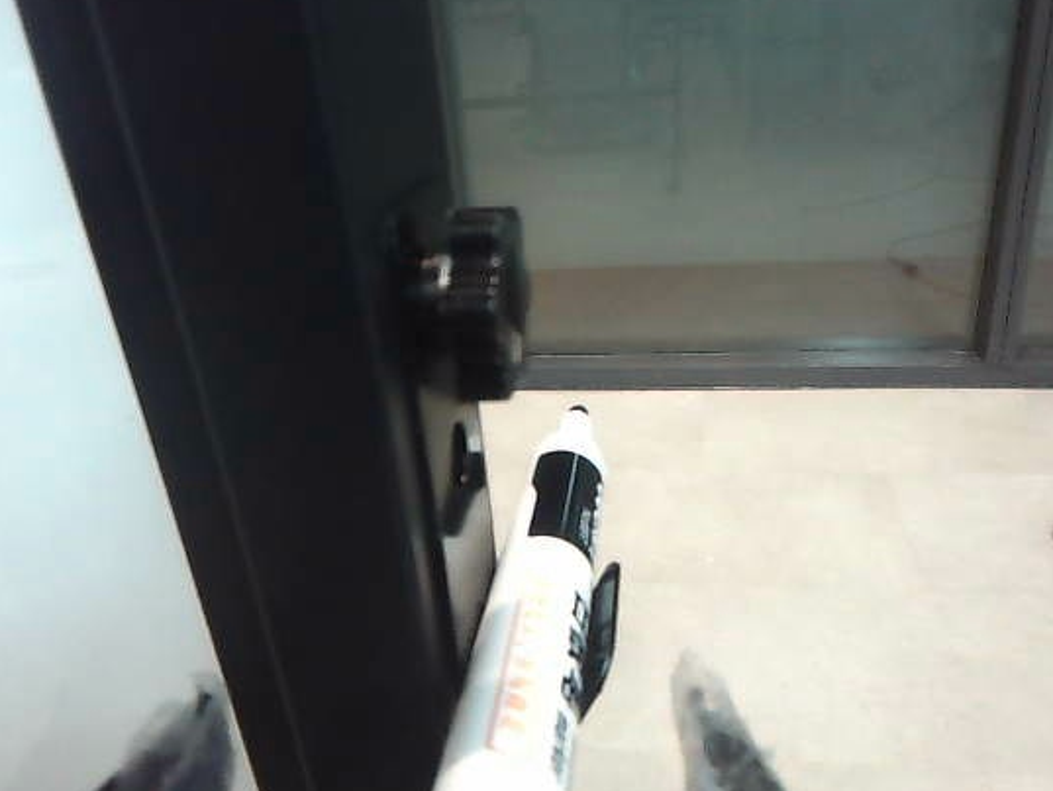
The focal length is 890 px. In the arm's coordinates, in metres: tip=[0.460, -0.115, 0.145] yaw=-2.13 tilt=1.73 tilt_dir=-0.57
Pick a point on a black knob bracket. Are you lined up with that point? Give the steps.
Black knob bracket: at (469, 295)
Going straight down, the gripper lands at: (459, 751)
Gap right in the picture ≈ 0.004 m
Gap up in the picture ≈ 0.017 m
Picture right, in the arm's axes = (cos(yaw), sin(yaw)) = (cos(-2.13), sin(-2.13)) = (-0.531, -0.848)
Picture up, in the arm's axes = (-sin(yaw), cos(yaw)) = (0.848, -0.531)
Move = gap right * picture right + gap up * picture up = 0.004 * (-0.531, -0.848) + 0.017 * (0.848, -0.531) = (0.012, -0.012) m
New position = tip + move = (0.460, -0.115) + (0.012, -0.012) = (0.472, -0.127) m
Distance to move = sqrt(0.012^2 + (-0.012)^2) = 0.017 m
Lined up (within 0.02 m)? 0.017 < 0.02, so yes
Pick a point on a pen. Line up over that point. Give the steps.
Pen: at (536, 660)
Going straight down, the gripper lands at: (459, 751)
Gap right in the picture ≈ 0.008 m
Gap up in the picture ≈ 0.013 m
Picture right, in the arm's axes = (cos(yaw), sin(yaw)) = (cos(-2.13), sin(-2.13)) = (-0.531, -0.848)
Picture up, in the arm's axes = (-sin(yaw), cos(yaw)) = (0.848, -0.531)
Move = gap right * picture right + gap up * picture up = 0.008 * (-0.531, -0.848) + 0.013 * (0.848, -0.531) = (0.007, -0.014) m
New position = tip + move = (0.460, -0.115) + (0.007, -0.014) = (0.467, -0.129) m
Distance to move = sqrt(0.007^2 + (-0.014)^2) = 0.016 m
Lined up to begin with (within 0.02 m)? 0.016 < 0.02, so yes
